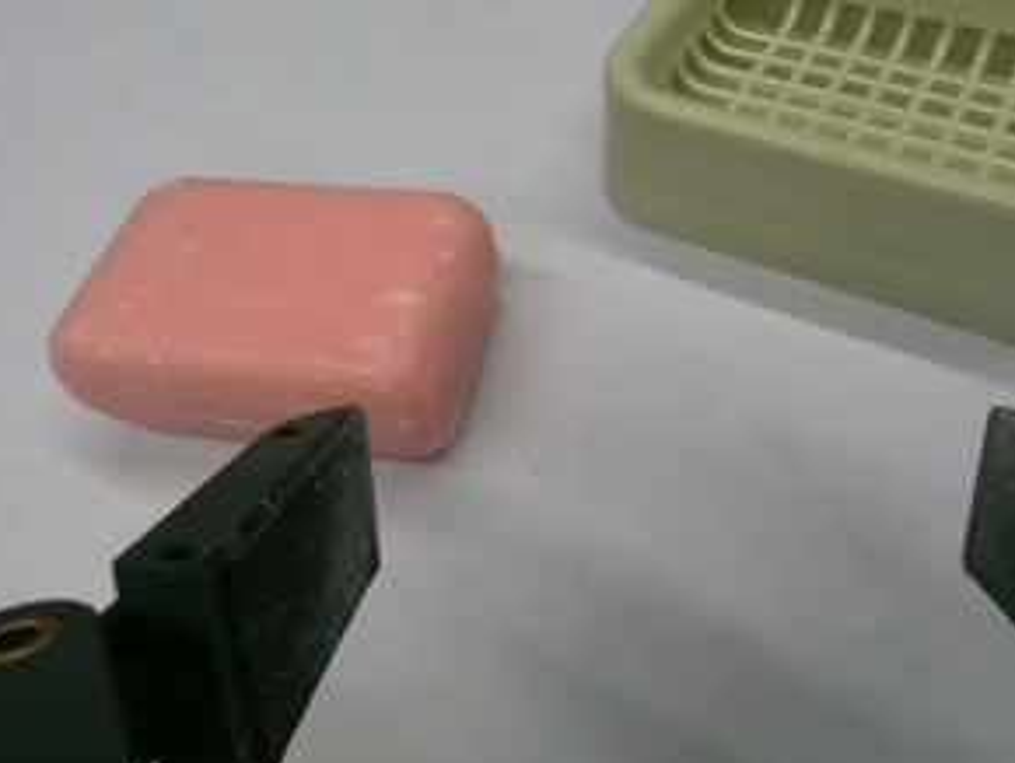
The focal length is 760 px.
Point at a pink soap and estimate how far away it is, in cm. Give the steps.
Pixel: (281, 302)
Opposite edges: (81, 284), (484, 333)
Apparent span = √((484 - 81)² + (333 - 284)²) = 406 px
Actual span ≈ 7.8 cm
Depth = focal length · actual span / apparent span = 760 · 7.8 / 406 = 14.6 cm
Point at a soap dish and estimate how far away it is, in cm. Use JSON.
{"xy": [838, 187], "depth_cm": 15.0}
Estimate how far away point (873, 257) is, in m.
0.16
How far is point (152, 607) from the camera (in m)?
0.06
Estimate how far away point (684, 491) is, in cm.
14.6
